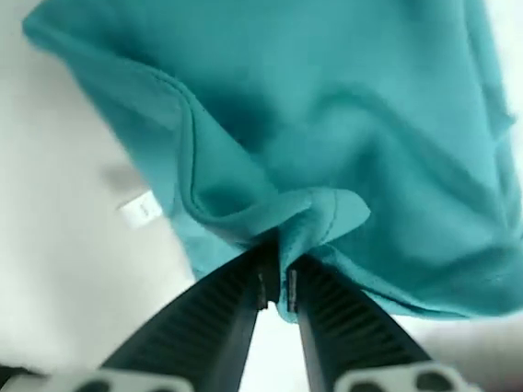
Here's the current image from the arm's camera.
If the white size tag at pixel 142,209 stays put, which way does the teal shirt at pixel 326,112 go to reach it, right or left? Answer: left
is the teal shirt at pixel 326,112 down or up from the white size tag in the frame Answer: up
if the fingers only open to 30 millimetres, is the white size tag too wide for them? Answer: no
